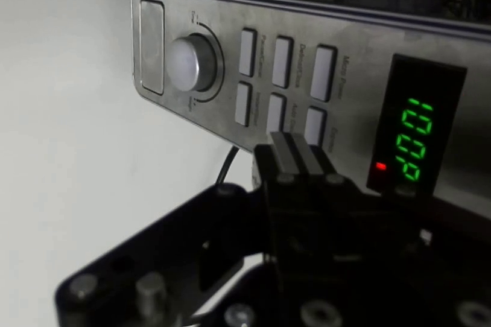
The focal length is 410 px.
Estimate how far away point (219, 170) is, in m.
0.41
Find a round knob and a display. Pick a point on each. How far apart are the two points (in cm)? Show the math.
Round knob: at (190, 64), depth ≈ 22.2 cm
Display: at (417, 129), depth ≈ 14.8 cm
Offset across the image ≈ 8.9 cm
Depth offset = 22.2 - 14.8 = 7.4 cm
Straight-line distance = sqrt(offset across the image^2 + depth offset^2) = sqrt(8.9^2 + 7.4^2) = 11.6 cm
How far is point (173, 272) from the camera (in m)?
0.09
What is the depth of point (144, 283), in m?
0.09
